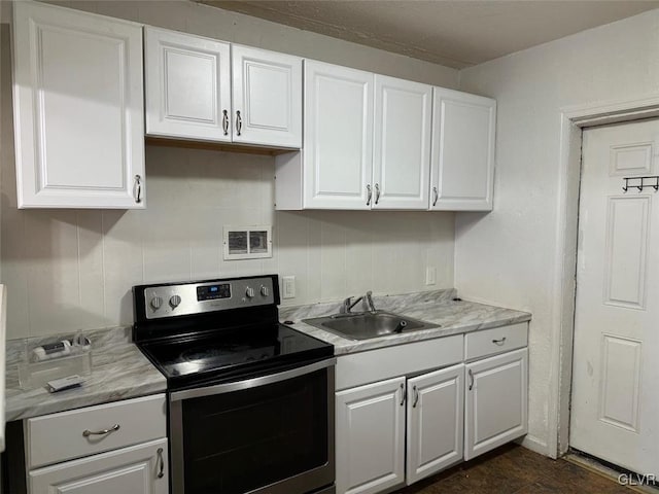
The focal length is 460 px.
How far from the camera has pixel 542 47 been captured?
104 inches

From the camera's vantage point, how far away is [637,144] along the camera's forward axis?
236 centimetres

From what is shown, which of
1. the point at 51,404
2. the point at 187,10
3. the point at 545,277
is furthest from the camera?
the point at 545,277

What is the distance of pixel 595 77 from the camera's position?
2.40 m

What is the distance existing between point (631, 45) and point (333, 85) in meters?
1.50

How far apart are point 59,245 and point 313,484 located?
1448 mm

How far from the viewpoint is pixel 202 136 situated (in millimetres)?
1871

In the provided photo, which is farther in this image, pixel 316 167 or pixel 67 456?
pixel 316 167

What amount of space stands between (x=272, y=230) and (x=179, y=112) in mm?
797

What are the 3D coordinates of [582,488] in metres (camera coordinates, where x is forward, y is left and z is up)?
(2.38, -1.31, -1.25)

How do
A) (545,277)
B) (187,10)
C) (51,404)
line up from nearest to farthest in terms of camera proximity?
(51,404) < (187,10) < (545,277)

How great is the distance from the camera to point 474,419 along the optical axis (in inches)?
98.5

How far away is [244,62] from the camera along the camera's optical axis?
1.94 m

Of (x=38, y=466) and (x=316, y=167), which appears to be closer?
(x=38, y=466)

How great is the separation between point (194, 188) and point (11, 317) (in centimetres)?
90

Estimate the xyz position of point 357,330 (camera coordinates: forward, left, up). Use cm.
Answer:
(260, -16, -48)

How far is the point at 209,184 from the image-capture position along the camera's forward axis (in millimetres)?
2215

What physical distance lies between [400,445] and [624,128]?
6.58ft

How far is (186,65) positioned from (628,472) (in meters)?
2.99

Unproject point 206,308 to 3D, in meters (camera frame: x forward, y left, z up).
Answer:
(2.11, 0.57, -0.28)

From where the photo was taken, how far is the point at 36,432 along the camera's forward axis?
1.38 meters

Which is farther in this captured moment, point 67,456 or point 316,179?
point 316,179

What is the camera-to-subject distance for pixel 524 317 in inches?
106
